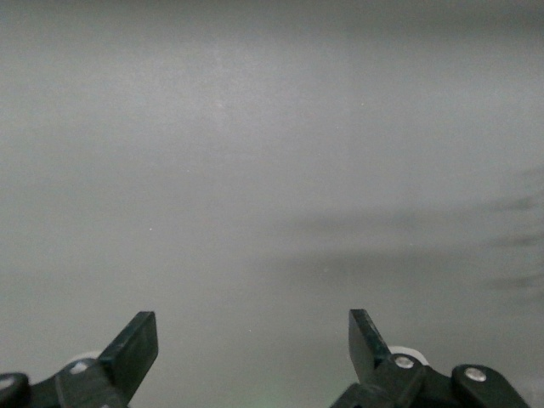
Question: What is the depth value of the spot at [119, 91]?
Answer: 54 centimetres

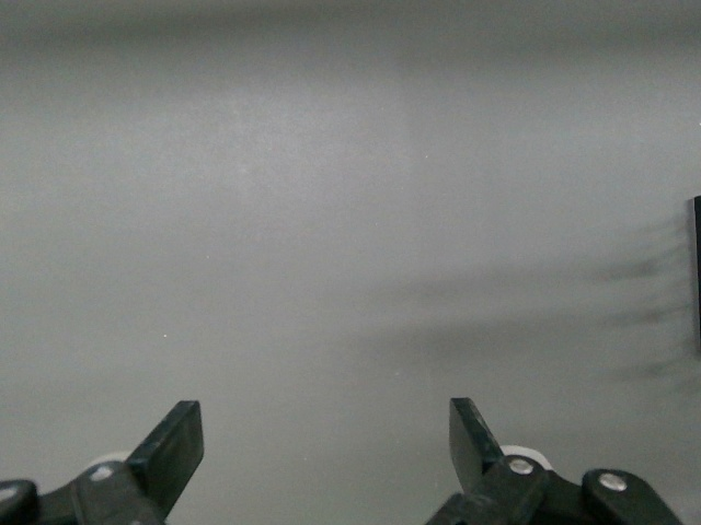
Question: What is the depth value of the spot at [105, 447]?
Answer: 61 centimetres

